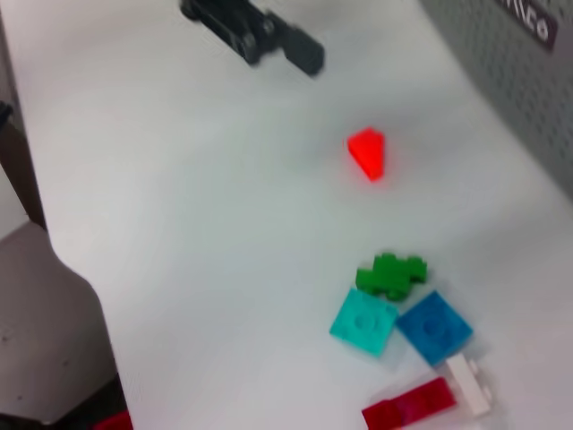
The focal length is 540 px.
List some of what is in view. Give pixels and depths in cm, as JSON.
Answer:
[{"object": "red wedge", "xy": [367, 152], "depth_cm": 36.3}]

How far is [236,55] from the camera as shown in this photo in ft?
1.480

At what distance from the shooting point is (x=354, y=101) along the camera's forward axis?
407mm

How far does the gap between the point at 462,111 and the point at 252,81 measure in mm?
164

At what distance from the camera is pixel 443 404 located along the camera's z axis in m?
0.291

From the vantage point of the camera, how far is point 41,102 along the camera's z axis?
473mm

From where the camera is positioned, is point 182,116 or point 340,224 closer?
point 340,224

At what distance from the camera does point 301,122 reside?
16.06 inches

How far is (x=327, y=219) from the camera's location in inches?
14.42

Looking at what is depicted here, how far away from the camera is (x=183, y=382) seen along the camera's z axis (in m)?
0.337

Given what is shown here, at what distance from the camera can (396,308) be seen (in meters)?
0.319

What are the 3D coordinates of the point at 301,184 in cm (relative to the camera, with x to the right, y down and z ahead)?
(0.7, -2.4, 38.3)

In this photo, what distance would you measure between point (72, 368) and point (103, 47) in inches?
24.34

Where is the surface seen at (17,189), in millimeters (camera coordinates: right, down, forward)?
(-349, -37, 697)

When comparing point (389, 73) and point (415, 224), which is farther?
point (389, 73)

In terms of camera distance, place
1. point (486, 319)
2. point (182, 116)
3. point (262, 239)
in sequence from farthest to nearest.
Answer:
point (182, 116), point (262, 239), point (486, 319)

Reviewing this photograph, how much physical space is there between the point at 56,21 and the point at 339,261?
371 mm

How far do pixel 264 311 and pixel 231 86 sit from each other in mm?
192
